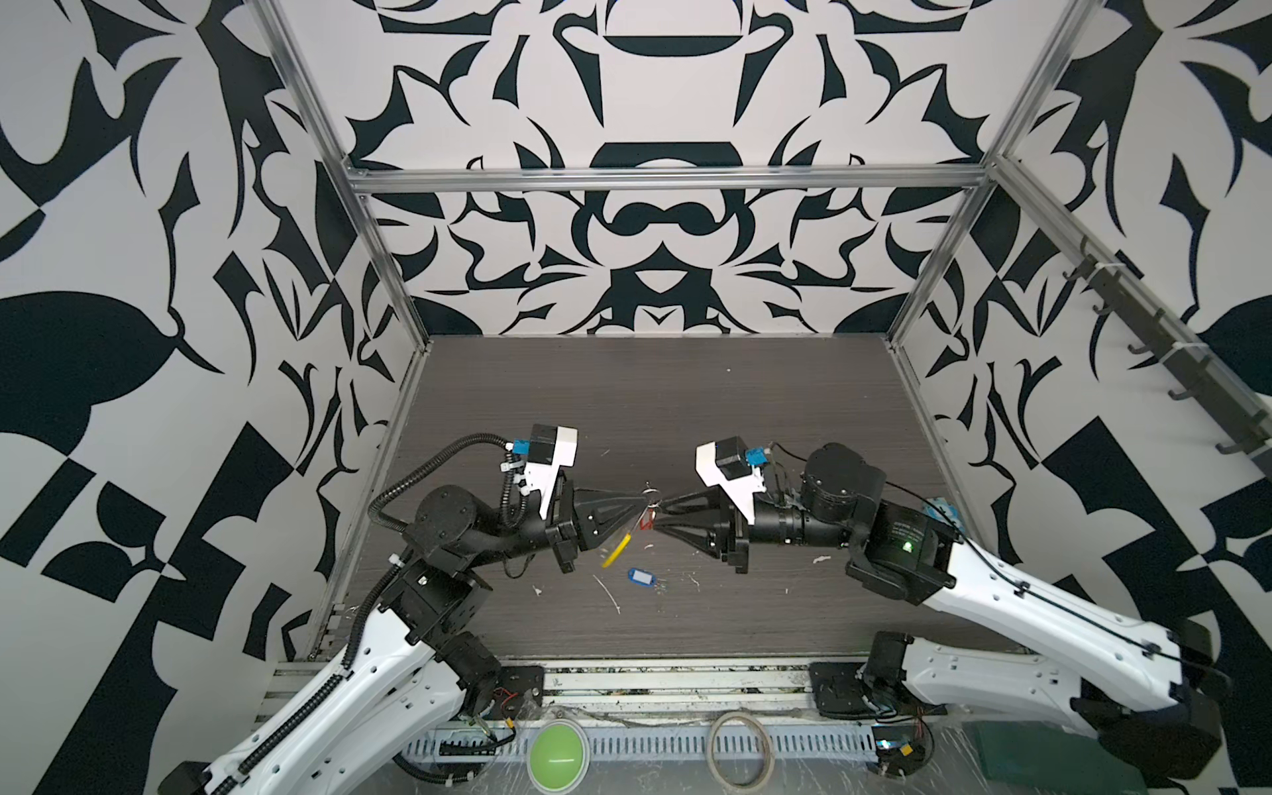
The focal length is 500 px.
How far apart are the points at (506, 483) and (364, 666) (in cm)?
20.5
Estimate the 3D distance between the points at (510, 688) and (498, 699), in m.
0.021
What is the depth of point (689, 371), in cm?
120.2
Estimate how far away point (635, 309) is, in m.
1.210
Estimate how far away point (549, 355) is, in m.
1.226
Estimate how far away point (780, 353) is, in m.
1.226
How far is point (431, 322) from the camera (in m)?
1.245
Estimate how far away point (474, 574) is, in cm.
53.4
